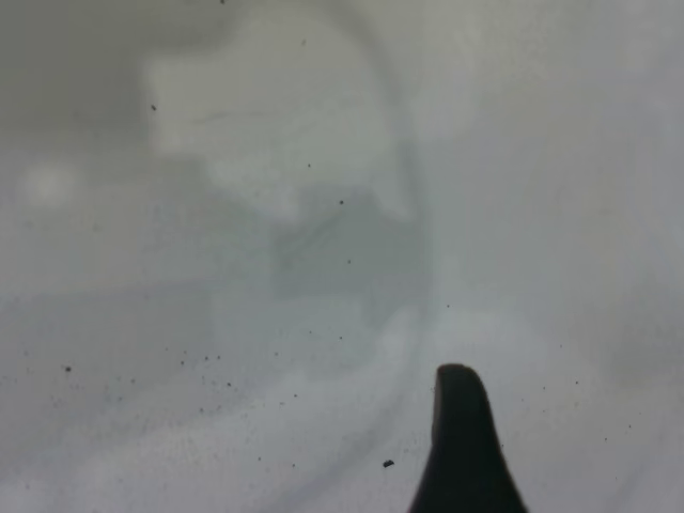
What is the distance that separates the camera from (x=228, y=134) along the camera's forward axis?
16.5cm

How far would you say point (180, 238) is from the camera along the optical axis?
0.17 meters

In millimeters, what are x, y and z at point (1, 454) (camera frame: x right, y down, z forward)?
(-87, 48, 165)

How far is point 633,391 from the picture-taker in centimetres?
26.2

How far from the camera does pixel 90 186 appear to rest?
15.6 centimetres

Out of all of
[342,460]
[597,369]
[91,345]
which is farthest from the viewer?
[597,369]

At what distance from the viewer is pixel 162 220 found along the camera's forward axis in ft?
0.54

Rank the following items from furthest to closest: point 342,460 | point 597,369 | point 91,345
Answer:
point 597,369 → point 342,460 → point 91,345

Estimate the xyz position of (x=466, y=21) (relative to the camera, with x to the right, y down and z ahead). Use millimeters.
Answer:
(33, -68, 184)

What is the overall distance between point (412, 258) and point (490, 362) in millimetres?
53

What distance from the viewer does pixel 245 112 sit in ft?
0.54

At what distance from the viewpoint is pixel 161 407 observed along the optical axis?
17.9cm

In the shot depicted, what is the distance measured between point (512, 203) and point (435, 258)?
3.1cm

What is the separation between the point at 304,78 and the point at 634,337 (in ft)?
0.54

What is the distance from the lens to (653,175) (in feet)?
0.76

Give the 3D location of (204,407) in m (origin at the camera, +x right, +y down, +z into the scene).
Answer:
(-0.041, 0.040, 0.185)

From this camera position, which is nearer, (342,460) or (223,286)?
(223,286)

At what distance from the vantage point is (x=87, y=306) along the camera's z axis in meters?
0.16

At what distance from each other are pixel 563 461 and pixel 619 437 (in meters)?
0.03

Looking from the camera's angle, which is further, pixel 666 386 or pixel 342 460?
pixel 666 386

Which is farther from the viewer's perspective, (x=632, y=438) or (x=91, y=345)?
(x=632, y=438)

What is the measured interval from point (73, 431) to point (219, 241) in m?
0.06

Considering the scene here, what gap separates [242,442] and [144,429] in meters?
0.03
